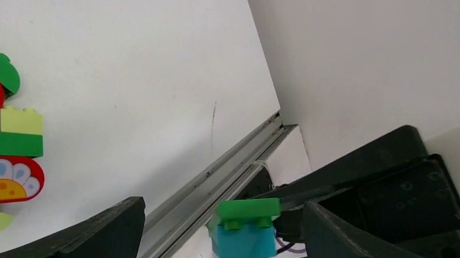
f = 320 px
Operator: Facing the camera, which way do I nudge the yellow-green lego at column 10, row 120 so it gets nearer the teal-blue lego at column 251, row 244, my right or left?
(A) right (B) left
Robot: (B) left
Operator: With a barrier placed midway between the yellow-green lego at column 10, row 120 and the teal-blue lego at column 251, row 244, which side of it in the image, right or left, would the arm reach to grab the teal-blue lego at column 251, row 244?
(A) left (B) right
Robot: (B) right
